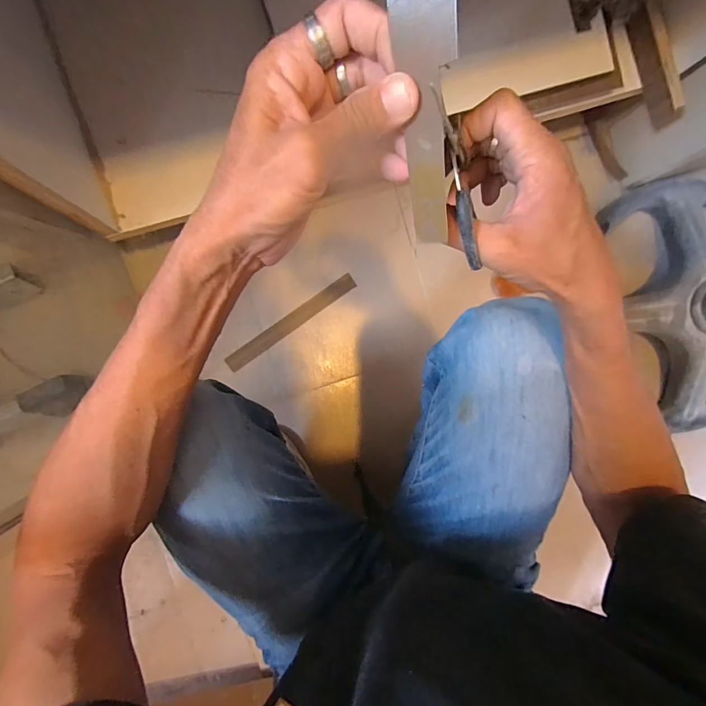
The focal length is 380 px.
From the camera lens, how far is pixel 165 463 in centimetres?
25.1

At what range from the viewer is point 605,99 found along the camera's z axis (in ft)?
1.982

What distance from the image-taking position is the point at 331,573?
0.367 meters

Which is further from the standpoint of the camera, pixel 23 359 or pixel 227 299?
pixel 23 359

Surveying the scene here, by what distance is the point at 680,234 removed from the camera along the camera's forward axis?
713 millimetres

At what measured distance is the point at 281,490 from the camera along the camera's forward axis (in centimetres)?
33.6

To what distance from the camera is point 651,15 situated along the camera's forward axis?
1.814 feet

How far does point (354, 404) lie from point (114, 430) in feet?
1.595

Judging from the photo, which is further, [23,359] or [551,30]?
[23,359]

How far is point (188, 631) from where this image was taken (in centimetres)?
67.8

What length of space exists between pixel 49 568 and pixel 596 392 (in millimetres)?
384

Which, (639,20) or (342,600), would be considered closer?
(342,600)

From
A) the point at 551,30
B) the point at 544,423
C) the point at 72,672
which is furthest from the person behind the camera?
the point at 551,30

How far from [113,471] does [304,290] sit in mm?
505

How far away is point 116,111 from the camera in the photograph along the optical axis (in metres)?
0.520

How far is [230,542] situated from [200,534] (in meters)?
0.026

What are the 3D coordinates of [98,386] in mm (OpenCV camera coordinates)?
(-146, 20, 213)

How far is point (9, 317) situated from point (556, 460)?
2.675 feet

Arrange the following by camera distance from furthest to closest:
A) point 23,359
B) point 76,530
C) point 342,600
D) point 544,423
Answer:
point 23,359
point 342,600
point 544,423
point 76,530

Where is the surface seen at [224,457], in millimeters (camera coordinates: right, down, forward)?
(-102, 84, 293)

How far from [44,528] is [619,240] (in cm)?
94.3

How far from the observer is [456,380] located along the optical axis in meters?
0.337

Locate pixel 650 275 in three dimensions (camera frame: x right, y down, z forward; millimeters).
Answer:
(572, -146, 745)
